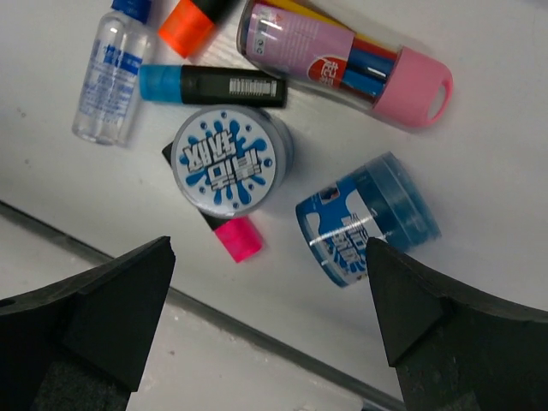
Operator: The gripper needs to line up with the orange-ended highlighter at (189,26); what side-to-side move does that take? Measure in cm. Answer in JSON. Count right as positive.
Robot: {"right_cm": -5.7}
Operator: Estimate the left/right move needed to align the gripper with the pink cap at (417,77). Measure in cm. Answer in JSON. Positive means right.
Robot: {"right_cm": 8.2}
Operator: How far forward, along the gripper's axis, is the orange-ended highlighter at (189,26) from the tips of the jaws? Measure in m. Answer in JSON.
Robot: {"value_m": 0.154}
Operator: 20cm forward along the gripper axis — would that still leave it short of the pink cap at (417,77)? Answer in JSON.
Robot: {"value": false}
